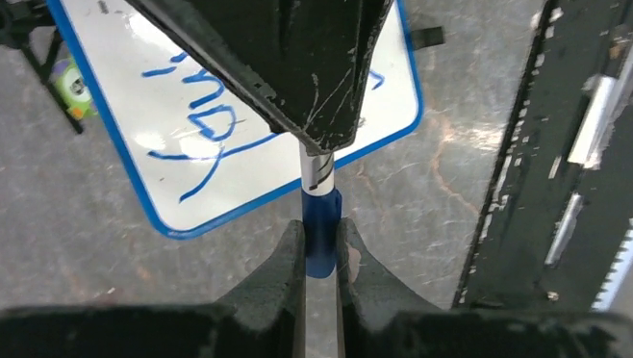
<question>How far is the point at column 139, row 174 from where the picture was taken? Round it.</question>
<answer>23 cm</answer>
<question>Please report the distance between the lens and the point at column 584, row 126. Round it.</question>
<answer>32 cm</answer>
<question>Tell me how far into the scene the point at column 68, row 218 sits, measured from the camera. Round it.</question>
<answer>46 cm</answer>
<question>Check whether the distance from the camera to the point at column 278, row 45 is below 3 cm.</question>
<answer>no</answer>
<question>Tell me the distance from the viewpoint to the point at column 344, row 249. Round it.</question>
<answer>11 cm</answer>
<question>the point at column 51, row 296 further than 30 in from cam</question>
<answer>no</answer>
